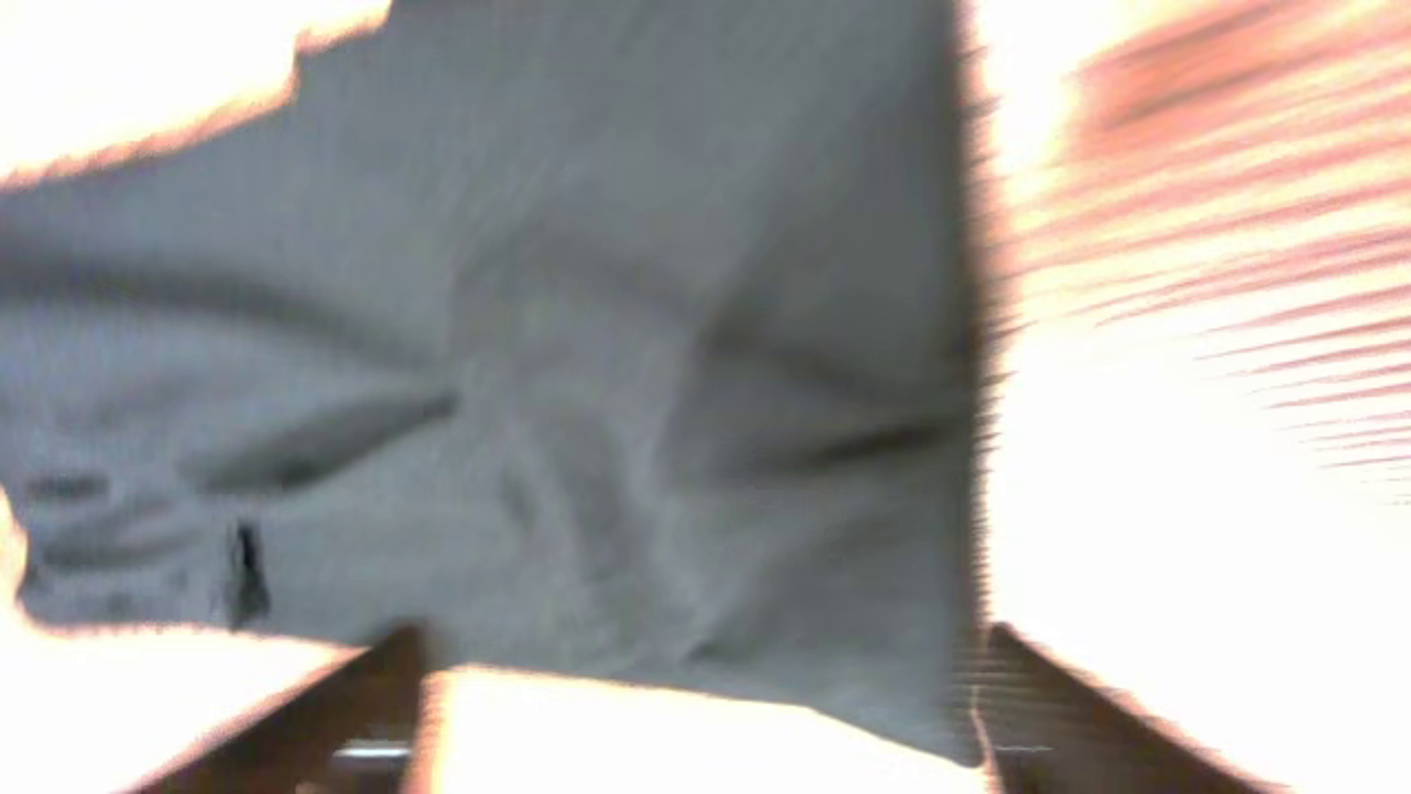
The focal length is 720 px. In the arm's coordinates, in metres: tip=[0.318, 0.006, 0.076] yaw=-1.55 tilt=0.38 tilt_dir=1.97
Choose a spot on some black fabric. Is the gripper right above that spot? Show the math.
Black fabric: pixel (508, 331)
Going straight down, the gripper lands at: (833, 357)
Error right in the image ≈ -0.090 m
Error up in the image ≈ -0.011 m, after correcting for the viewing angle (in raw pixels, the point is above the landing spot)
Image right, in the arm's axes = (cos(yaw), sin(yaw)) = (cos(-1.55), sin(-1.55)) = (0.021, -1.000)
Image up, in the arm's axes = (-sin(yaw), cos(yaw)) = (1.000, 0.021)
Move = error right · image right + error up · image up = -0.090 · (0.021, -1.000) + (-0.011) · (1.000, 0.021) = (-0.013, 0.090) m
New position = tip + move = (0.318, 0.006) + (-0.013, 0.090) = (0.305, 0.096) m
Length of the move = √((-0.013)² + 0.090²) = 0.091 m
Lined up (within 0.02 m)? 0.091 ≥ 0.02, so no
